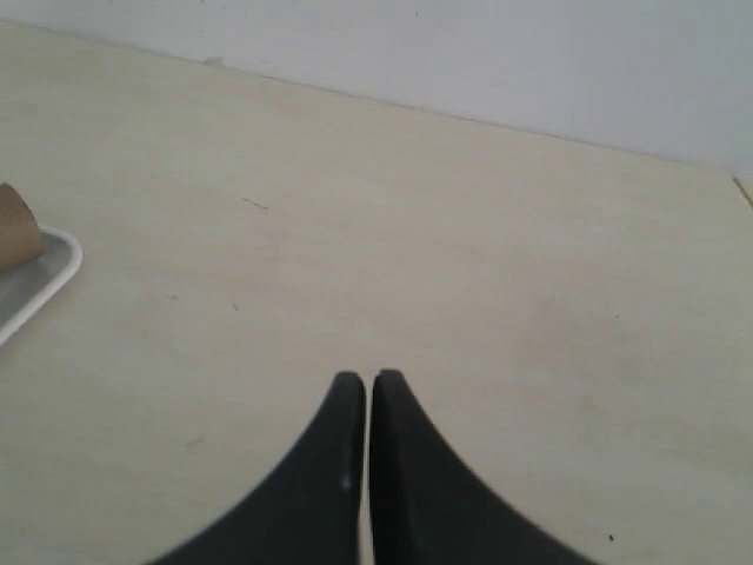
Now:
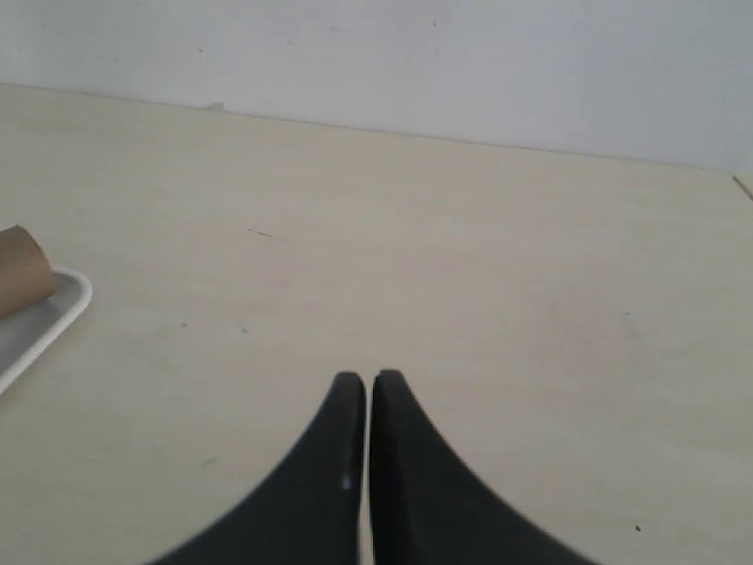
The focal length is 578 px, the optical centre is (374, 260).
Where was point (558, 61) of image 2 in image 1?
[572, 46]
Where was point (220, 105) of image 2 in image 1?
[221, 60]
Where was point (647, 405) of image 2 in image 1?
[628, 411]
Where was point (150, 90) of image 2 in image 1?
[148, 37]
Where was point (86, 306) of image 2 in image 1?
[76, 270]
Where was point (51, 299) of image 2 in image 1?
[41, 260]
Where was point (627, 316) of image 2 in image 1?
[616, 317]
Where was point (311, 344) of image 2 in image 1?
[302, 326]
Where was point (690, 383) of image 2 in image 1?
[670, 390]
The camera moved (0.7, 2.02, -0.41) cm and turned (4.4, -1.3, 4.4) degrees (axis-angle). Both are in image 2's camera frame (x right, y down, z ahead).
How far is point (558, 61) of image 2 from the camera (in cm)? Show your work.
Match in image 1: (572, 46)
Lens distortion: small
Corrected for the turn = (572, 46) rotated by (-4.4, 1.3, -4.4) degrees = (566, 79)
Disparity in y = 79 - 61 = 18 px
Pixels from centre = 79 - 260 = -181 px
Depth = (focal length * move down - pixels from centre * move ahead) / disparity = (578 * 2.02 - (-181) * (-0.41)) / 18 = (1167.56 - 74.21) / 18 = 1093.35 / 18 = 60.7 cm
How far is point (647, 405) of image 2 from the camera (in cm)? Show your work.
Match in image 1: (628, 411)
Lens distortion: small
Corrected for the turn = (628, 411) rotated by (-4.4, 1.3, -4.4) degrees = (663, 440)
Disparity in y = 440 - 405 = 35 px
Pixels from centre = 440 - 260 = 180 px
Depth = (focal length * move down - pixels from centre * move ahead) / disparity = (578 * 2.02 - 180 * (-0.41)) / 35 = (1167.56 - (-73.8)) / 35 = 1241.36 / 35 = 35.5 cm
